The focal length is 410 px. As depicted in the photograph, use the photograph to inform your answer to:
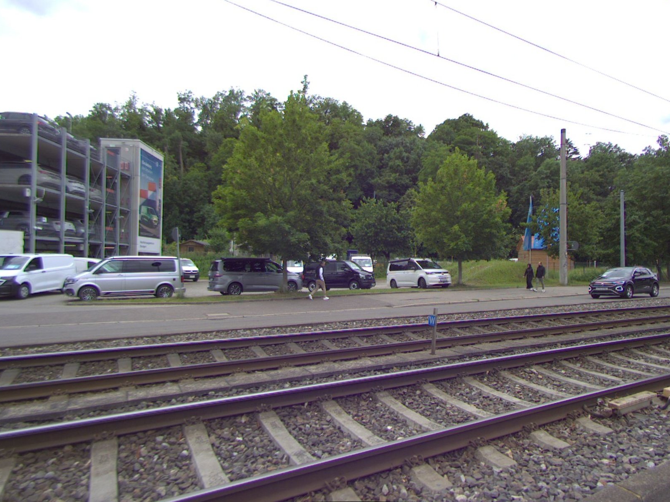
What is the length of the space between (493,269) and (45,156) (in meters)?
33.7

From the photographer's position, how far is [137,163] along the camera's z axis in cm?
3575

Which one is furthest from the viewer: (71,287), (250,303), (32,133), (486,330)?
(32,133)

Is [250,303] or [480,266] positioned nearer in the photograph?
[250,303]

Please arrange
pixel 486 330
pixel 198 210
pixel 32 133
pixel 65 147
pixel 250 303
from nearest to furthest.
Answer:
1. pixel 486 330
2. pixel 250 303
3. pixel 32 133
4. pixel 65 147
5. pixel 198 210

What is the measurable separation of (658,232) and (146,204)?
149ft

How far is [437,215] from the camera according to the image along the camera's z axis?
25.0 meters

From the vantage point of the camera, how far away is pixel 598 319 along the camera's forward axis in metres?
9.58

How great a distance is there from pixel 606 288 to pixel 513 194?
61208 millimetres

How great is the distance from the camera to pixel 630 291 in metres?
19.4

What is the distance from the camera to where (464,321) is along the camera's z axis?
9607 millimetres

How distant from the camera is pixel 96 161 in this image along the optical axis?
101 ft

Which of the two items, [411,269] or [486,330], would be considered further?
[411,269]

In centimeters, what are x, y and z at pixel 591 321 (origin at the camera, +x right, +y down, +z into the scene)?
(607, 161, 939)

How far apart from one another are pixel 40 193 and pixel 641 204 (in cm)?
4705

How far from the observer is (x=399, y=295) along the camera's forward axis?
19315 mm

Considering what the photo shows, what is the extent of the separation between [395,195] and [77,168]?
53448 mm

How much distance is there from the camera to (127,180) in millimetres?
35427

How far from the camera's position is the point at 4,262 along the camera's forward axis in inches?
756

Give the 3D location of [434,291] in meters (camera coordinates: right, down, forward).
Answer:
(5.34, 2.08, 21.73)

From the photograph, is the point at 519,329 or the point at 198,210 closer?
the point at 519,329

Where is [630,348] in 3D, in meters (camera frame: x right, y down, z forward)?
(5.11, 1.62, 6.81)

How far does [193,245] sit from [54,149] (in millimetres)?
21981
